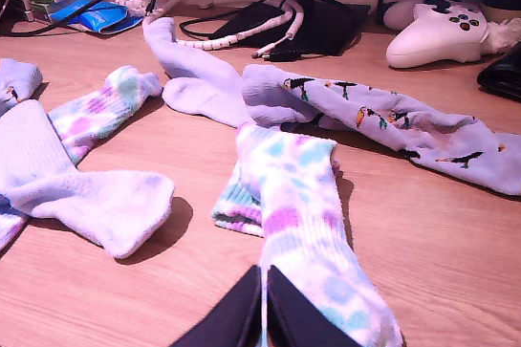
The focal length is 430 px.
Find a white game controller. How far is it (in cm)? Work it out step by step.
Position in the image: (446, 30)
Edges: (397, 35), (487, 26)
Size in the image = √((487 - 397)² + (35 - 26)²) = 90 px
True size ≈ 9.5 cm
Distance from the camera = focal length · true size / size in the image = 430 · 9.5 / 90 = 45.4 cm
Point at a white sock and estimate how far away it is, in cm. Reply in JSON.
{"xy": [115, 208], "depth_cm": 29.2}
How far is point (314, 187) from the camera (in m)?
0.272
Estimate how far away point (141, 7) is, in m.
0.664
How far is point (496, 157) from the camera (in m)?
0.311
